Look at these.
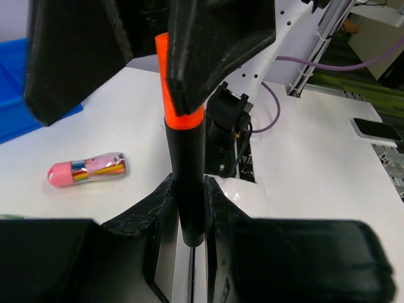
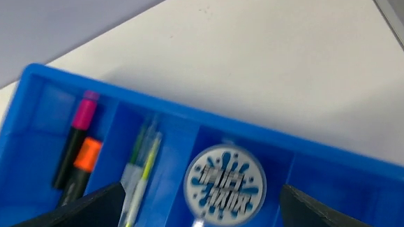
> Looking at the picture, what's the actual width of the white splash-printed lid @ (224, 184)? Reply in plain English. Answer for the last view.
I'd estimate 6.2 centimeters.
